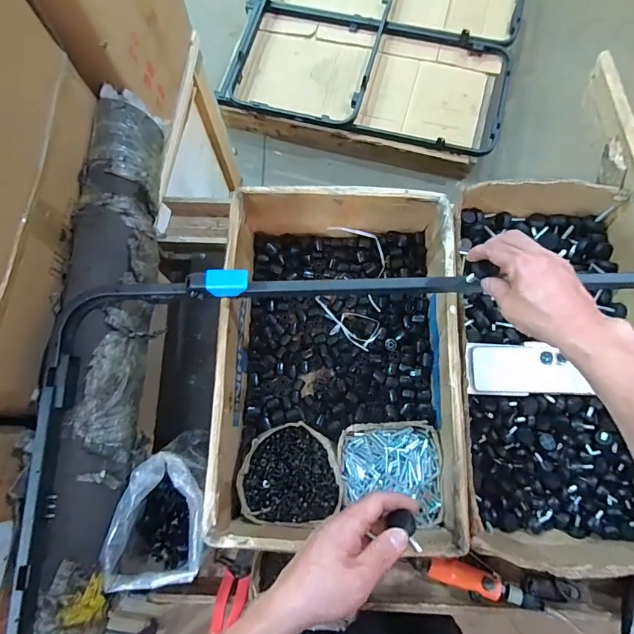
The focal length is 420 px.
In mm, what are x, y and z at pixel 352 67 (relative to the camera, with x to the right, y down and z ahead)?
(136, -954, 1610)

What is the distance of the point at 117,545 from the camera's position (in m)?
0.57

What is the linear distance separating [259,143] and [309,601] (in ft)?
5.37

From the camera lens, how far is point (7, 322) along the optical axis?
0.55 m

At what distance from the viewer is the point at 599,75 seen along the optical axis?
0.74m

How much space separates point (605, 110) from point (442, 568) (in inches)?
32.98

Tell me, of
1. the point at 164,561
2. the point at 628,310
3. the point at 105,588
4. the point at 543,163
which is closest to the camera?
the point at 105,588

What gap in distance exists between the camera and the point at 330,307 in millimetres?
779

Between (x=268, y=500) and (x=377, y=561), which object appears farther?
(x=268, y=500)

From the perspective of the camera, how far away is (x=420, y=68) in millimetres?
1668

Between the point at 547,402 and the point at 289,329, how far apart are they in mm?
452

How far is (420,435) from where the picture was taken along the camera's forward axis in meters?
0.67

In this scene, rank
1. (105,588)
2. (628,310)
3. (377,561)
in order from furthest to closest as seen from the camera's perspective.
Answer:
(628,310) → (105,588) → (377,561)

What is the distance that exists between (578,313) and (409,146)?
4.344 feet

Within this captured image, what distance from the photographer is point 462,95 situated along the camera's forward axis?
1650mm

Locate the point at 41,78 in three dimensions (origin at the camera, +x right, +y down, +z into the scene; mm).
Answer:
(-373, -324, 570)

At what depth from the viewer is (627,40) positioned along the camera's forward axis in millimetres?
1781

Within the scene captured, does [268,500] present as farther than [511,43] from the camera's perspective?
No

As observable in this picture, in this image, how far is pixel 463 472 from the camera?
21.98 inches

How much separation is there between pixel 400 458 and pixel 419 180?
1267mm

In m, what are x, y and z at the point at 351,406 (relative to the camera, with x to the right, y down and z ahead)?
(0.058, 0.153, 0.720)

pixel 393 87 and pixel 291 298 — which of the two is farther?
pixel 393 87

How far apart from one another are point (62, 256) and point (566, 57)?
2147mm
